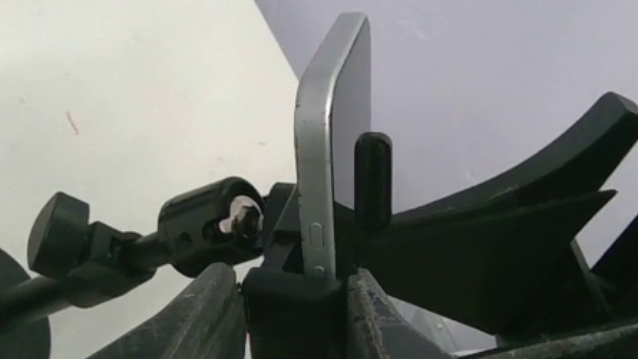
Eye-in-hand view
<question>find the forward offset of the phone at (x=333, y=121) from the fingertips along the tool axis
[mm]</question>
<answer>16</answer>
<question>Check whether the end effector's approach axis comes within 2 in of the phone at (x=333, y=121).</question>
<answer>Yes</answer>
